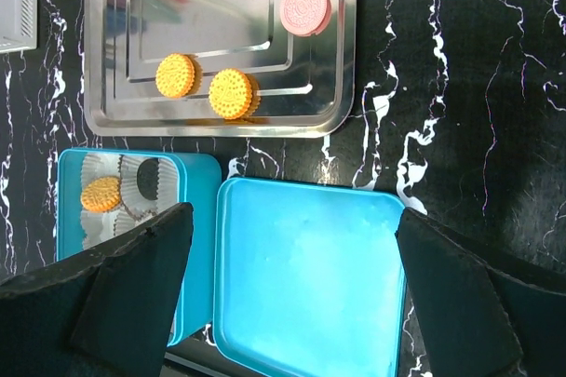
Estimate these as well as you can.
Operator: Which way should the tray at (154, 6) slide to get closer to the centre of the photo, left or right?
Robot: right
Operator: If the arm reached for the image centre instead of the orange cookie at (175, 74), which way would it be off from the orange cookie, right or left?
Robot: right
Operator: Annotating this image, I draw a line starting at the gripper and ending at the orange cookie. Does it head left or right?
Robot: left
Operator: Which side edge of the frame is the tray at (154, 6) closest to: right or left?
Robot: left
